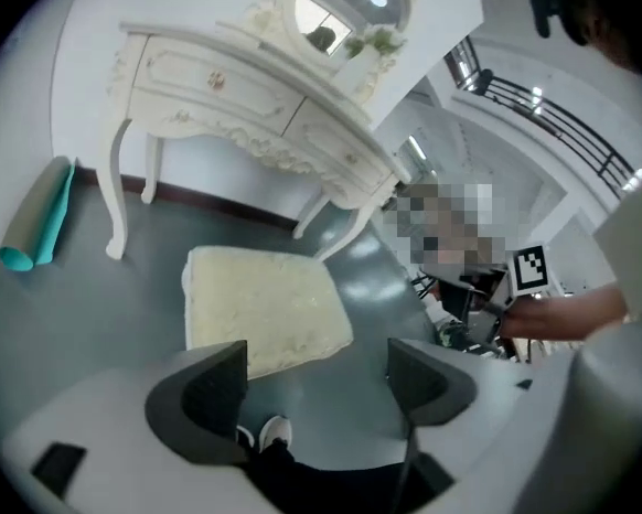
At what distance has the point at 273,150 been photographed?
39.9 cm

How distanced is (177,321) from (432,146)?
5126 millimetres

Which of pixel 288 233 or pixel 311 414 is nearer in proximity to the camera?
pixel 311 414

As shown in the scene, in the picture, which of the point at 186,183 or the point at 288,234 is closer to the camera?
the point at 186,183

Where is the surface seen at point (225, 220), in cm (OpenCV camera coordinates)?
(-57.8, -22.7, 92.0)

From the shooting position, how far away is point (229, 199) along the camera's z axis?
89.6cm

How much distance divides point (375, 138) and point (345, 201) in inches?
9.08

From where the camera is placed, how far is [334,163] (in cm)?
47.2

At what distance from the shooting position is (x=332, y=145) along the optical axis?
0.424 meters

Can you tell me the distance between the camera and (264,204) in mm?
1002

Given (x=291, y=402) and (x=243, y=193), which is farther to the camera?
(x=243, y=193)

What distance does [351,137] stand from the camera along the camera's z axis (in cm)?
41.0

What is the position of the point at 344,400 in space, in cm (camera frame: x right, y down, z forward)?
(12.0, 71.8, 66.9)

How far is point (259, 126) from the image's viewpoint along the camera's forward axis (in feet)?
1.116

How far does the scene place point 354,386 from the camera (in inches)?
29.71

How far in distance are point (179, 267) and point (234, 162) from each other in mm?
575

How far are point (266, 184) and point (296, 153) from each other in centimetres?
54.8
